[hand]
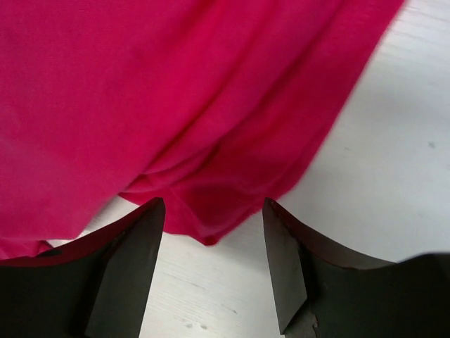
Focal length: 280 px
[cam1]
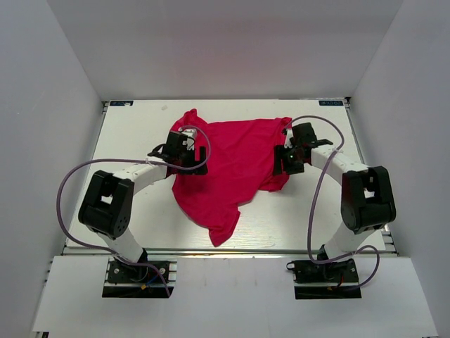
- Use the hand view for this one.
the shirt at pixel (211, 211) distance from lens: 185 mm.
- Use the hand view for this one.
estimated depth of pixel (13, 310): 47 mm.
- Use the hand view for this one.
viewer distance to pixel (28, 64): 177 mm.
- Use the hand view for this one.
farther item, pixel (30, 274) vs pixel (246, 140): Pixel (246, 140).
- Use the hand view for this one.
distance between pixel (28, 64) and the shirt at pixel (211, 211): 152 mm.
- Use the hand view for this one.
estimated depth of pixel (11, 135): 202 mm.
